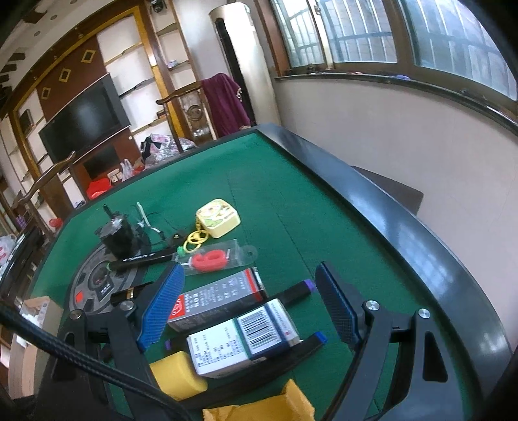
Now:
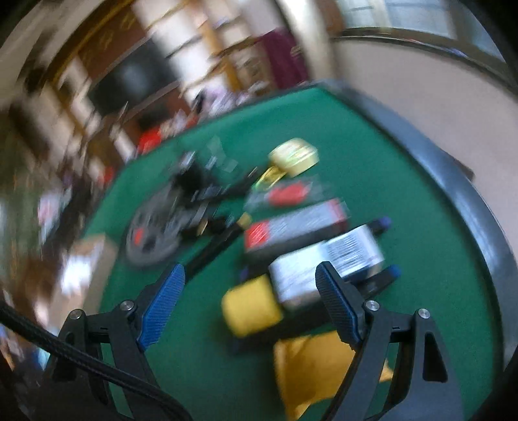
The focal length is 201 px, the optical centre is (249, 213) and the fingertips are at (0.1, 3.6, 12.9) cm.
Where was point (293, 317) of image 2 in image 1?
[215, 388]
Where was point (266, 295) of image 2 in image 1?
[187, 366]
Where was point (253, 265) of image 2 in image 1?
[173, 338]
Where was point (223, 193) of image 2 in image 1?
[150, 257]
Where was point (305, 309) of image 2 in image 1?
[225, 381]
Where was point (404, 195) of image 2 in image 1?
[334, 250]
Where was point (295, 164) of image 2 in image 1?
[219, 226]
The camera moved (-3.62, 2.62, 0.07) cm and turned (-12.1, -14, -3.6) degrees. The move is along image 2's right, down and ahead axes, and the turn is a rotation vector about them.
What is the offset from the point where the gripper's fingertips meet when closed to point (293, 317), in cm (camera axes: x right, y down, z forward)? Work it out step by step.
Match in image 1: (215, 388)
Lens distortion: too large to triangulate
Depth ~ 13.6 cm
Right of the camera ~ 3.4 cm
Down from the camera ~ 7.9 cm
Offset = (right, down, depth) - fingertips = (3.4, 7.9, 13.6) - (0.1, 3.6, 12.9) = (3.3, 4.3, 0.7) cm
Between the fingers? no
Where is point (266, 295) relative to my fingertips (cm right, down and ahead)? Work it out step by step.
Match in image 1: (187, 366)
Lens distortion: too large to triangulate
Depth ~ 13.6 cm
Right of the camera ~ 1.3 cm
Down from the camera ~ 5.9 cm
Offset = (right, down, depth) - fingertips = (1.3, 5.9, 13.6) - (0.1, 3.6, 12.9) = (1.2, 2.3, 0.7) cm
Between the fingers? no
